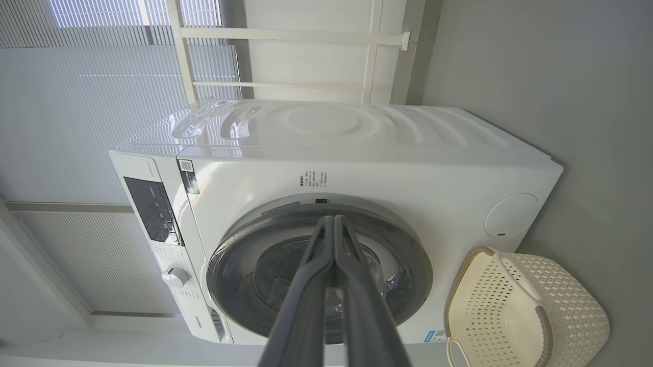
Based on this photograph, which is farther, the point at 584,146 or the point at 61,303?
the point at 61,303

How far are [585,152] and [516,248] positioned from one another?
0.717 feet

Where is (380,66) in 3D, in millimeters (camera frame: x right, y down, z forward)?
(244, -518, 1105)

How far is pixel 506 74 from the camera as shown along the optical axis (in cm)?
57.1

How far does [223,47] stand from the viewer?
41.38 inches

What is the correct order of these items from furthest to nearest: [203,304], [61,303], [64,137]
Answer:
[61,303], [64,137], [203,304]

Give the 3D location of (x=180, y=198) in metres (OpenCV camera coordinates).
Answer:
(-0.256, 0.029, 0.434)

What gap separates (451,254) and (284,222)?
0.351 metres

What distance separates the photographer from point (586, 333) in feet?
1.047

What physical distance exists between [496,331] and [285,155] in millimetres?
610

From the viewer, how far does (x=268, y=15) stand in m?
1.006

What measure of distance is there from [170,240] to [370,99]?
101.4 cm

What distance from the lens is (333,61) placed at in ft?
3.554

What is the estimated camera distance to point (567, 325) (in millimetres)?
317

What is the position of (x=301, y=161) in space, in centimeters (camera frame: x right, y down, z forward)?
(-4.0, -3.4, 40.5)

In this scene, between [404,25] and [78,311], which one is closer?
[404,25]

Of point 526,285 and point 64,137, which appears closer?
point 526,285

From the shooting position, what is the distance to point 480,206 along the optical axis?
0.441 m

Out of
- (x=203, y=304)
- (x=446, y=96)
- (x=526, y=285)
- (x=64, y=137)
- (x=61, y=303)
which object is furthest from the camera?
(x=61, y=303)

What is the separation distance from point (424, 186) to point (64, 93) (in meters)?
1.727

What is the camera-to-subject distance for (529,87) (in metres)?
0.503

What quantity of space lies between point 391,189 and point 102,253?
226.1 centimetres

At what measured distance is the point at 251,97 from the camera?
3.800 ft
